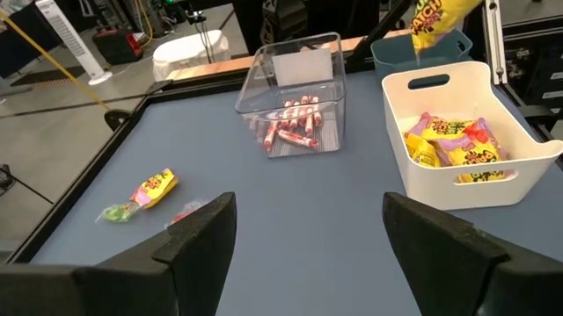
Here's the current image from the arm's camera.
Give me the range from the camera to pixel (x=540, y=54). Answer in centimeters. Number only.
52.7

Need the camera-distance difference: pixel (x=548, y=99) minus the white bin located at (x=466, y=141). Answer in centimeters. Number only.
23.0

Check if pixel (x=206, y=161) is closer to camera than pixel (x=182, y=59).
Yep

In three-dimensional space, how far apart are pixel (x=548, y=99) and the white bin located at (x=466, y=141) in centimeters? Number only.
40.3

What's the camera depth reading for pixel (x=346, y=284) in centimeters? Number only.
29.5

